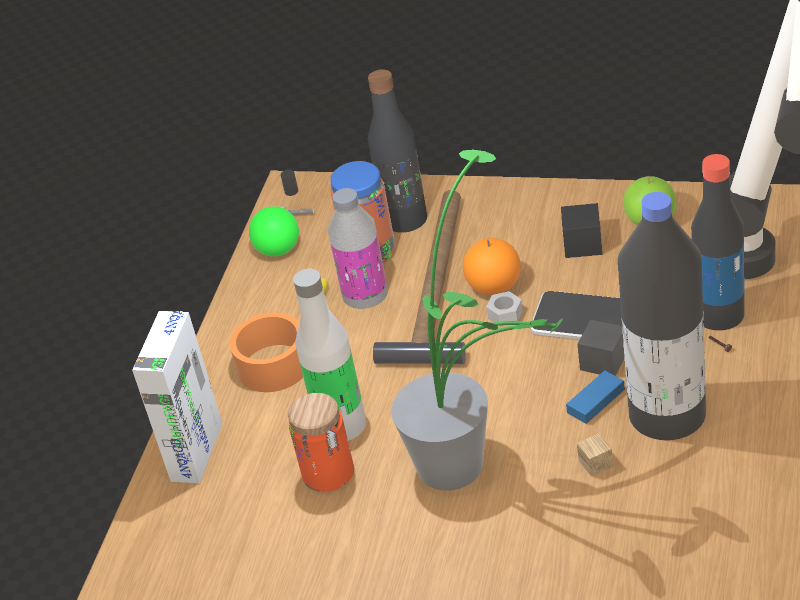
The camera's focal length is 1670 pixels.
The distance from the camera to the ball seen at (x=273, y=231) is 218 centimeters.
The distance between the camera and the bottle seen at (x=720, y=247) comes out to 192 centimeters.
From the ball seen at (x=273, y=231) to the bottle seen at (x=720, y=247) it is 60 centimeters.
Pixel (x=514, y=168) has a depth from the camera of 349 centimeters.
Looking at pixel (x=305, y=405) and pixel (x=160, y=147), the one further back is pixel (x=160, y=147).
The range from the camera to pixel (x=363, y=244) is 206 centimeters.
